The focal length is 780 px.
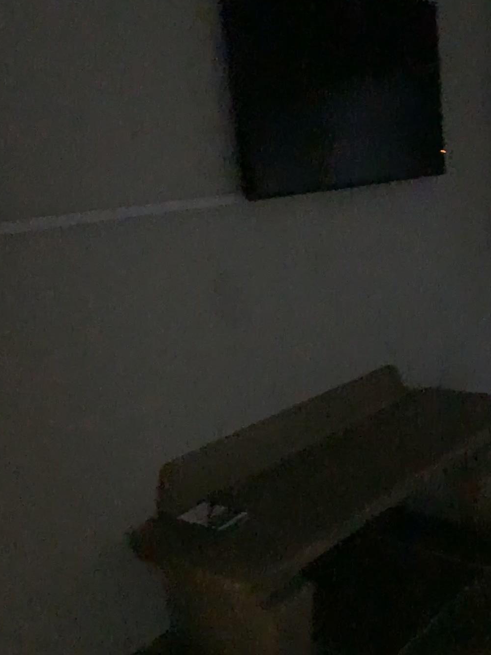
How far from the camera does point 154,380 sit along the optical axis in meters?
2.47

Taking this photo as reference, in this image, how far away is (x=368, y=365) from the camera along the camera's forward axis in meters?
3.29

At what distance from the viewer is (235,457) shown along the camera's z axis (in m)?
2.69

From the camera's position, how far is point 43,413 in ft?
7.20

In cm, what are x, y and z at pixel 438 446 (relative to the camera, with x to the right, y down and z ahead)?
(70, 43, 283)

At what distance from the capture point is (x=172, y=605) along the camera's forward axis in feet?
8.32

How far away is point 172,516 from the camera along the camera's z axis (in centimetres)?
243

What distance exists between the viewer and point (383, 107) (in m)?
3.11

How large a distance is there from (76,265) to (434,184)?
1987 millimetres

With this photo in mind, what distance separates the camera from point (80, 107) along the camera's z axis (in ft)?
7.26

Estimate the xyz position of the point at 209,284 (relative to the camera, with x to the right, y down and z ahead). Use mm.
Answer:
(-119, -144, 2614)

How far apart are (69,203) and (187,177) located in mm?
451

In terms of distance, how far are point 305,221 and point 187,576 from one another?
1329mm

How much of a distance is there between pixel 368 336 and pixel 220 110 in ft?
3.89

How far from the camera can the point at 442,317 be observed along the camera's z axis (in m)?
3.69

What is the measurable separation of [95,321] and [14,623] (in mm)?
848

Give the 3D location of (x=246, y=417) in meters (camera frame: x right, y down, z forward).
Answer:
(0.00, 0.32, 2.78)
